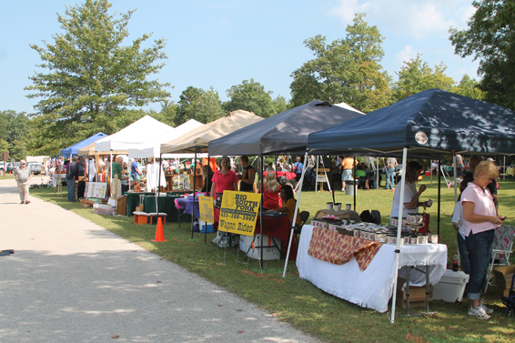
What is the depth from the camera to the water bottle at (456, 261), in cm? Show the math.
Edge pixels: (456, 252), (455, 271)
Actual size across the view ≈ 24.4 cm
Size in pixels = √((456 − 455)² + (271 − 252)²) = 19 px
Focal length ≈ 420 px
Distance from the camera = focal length × actual size ÷ size in pixels = 420 × 24.4 ÷ 19 = 539.4 cm
